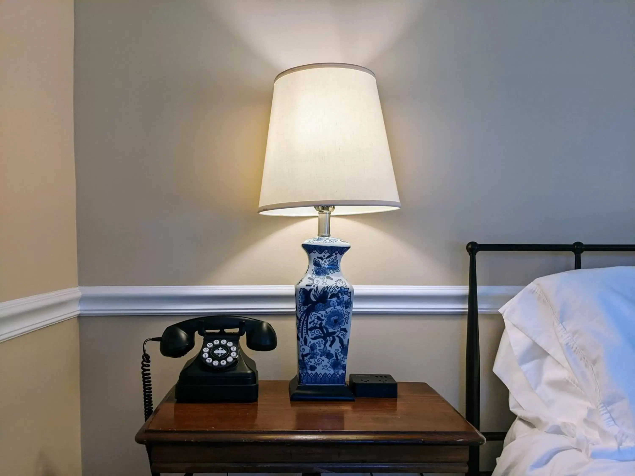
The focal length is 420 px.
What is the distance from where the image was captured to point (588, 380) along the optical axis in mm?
933

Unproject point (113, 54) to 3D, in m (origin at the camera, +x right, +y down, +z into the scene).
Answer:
(-0.58, -0.52, 1.21)

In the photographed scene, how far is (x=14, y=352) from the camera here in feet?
3.12

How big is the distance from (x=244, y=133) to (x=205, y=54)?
0.82ft

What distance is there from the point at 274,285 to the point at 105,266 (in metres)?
0.49

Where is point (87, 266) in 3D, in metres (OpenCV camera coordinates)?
(-0.66, 0.08, 1.21)

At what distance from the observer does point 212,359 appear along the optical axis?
1001mm

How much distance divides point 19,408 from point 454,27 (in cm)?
150

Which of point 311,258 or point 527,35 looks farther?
point 527,35

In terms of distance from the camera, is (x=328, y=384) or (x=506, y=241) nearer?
(x=328, y=384)

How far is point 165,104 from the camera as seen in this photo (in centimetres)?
122

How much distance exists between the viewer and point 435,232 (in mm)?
1256

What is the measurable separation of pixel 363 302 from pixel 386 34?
789mm

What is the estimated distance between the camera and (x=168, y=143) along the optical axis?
1.22m

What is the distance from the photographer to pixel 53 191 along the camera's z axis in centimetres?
110

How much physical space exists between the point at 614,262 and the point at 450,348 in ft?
1.85

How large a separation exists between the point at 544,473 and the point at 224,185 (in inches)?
40.8

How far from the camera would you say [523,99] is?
1.26 metres

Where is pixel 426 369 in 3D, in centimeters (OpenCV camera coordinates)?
(33, 39, 127)

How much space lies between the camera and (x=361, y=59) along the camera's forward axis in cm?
124
